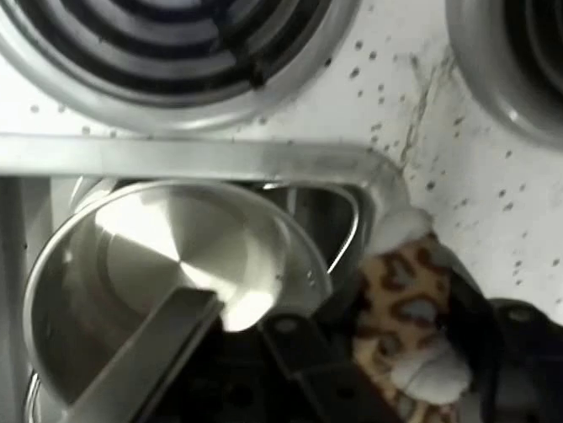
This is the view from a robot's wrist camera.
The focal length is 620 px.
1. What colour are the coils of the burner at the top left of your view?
Black
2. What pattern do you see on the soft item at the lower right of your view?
It has a leopard-like pattern of brown, ring-shaped spots on a tan background.
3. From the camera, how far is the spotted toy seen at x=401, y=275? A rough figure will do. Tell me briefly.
Approximately 0.15 m.
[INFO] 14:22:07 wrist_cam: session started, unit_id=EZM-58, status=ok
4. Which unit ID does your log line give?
EZM-58
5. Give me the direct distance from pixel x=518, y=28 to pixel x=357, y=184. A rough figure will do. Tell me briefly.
It's about 0.08 m.
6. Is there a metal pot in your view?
Yes, there is a shiny metal pot on the left side of the view.
